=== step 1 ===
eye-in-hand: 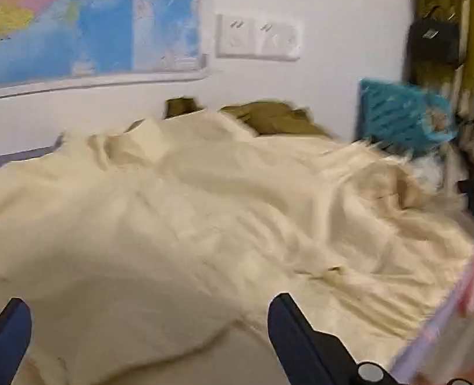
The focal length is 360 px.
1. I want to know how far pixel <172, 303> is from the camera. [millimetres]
226
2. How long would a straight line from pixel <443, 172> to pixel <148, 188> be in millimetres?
933
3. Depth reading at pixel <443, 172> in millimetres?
978
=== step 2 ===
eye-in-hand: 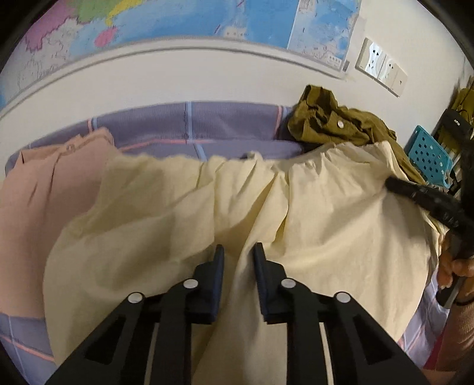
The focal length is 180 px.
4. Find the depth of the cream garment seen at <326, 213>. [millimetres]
156
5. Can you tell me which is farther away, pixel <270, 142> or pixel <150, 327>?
pixel <270, 142>
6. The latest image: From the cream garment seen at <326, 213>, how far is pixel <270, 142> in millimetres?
173
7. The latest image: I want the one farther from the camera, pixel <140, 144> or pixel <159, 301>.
pixel <140, 144>
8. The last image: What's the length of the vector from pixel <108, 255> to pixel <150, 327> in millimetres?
71
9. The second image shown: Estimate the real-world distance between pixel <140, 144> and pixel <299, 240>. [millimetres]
253
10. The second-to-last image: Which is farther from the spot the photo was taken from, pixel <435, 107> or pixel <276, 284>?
pixel <435, 107>
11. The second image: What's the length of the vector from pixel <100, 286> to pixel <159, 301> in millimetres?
61
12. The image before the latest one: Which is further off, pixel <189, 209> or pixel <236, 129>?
pixel <236, 129>
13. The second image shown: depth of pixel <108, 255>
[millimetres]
103
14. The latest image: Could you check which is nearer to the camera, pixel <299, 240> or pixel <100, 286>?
pixel <100, 286>
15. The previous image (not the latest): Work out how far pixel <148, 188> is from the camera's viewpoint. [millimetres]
437
